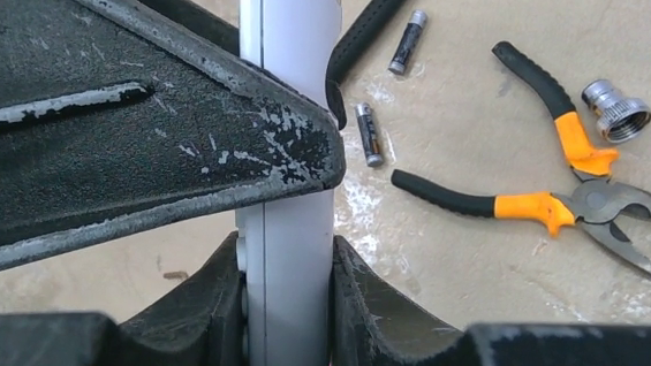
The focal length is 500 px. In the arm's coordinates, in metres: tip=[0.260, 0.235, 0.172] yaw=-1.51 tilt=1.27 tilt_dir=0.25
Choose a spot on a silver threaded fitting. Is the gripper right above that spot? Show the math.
Silver threaded fitting: at (617, 109)
Spot straight below the gripper: (292, 247)
Error right in the picture ≈ 0.100 m
Error up in the picture ≈ 0.078 m
Picture right, in the arm's axes = (cos(yaw), sin(yaw)) = (cos(-1.51), sin(-1.51)) = (0.061, -0.998)
Picture up, in the arm's axes = (-sin(yaw), cos(yaw)) = (0.998, 0.061)
Move = error right × picture right + error up × picture up = 0.100 × (0.061, -0.998) + 0.078 × (0.998, 0.061) = (0.084, -0.095) m
Goal = tip + move = (0.260, 0.235) + (0.084, -0.095) = (0.344, 0.140) m
Length of the move = √(0.084² + (-0.095)²) = 0.127 m
Lined up (within 0.02 m)? 0.127 ≥ 0.02, so no
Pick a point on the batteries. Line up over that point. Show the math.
Batteries: at (368, 132)
Spot straight below the gripper: (292, 247)
Error right in the picture ≈ -0.031 m (measured in the arm's xy plane; from this camera angle, the point appears right of the landing spot)
Error up in the picture ≈ 0.104 m
Picture right, in the arm's axes = (cos(yaw), sin(yaw)) = (cos(-1.51), sin(-1.51)) = (0.061, -0.998)
Picture up, in the arm's axes = (-sin(yaw), cos(yaw)) = (0.998, 0.061)
Move = error right × picture right + error up × picture up = -0.031 × (0.061, -0.998) + 0.104 × (0.998, 0.061) = (0.102, 0.037) m
Goal = tip + move = (0.260, 0.235) + (0.102, 0.037) = (0.362, 0.272) m
Length of the move = √(0.102² + 0.037²) = 0.109 m
Already lined up (within 0.02 m)? 0.109 ≥ 0.02, so no
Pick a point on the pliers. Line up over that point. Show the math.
Pliers: at (555, 192)
Spot straight below the gripper: (292, 247)
Error right in the picture ≈ 0.066 m
Error up in the picture ≈ 0.047 m
Picture right, in the arm's axes = (cos(yaw), sin(yaw)) = (cos(-1.51), sin(-1.51)) = (0.061, -0.998)
Picture up, in the arm's axes = (-sin(yaw), cos(yaw)) = (0.998, 0.061)
Move = error right × picture right + error up × picture up = 0.066 × (0.061, -0.998) + 0.047 × (0.998, 0.061) = (0.051, -0.063) m
Goal = tip + move = (0.260, 0.235) + (0.051, -0.063) = (0.311, 0.172) m
Length of the move = √(0.051² + (-0.063)²) = 0.081 m
Already lined up (within 0.02 m)? 0.081 ≥ 0.02, so no
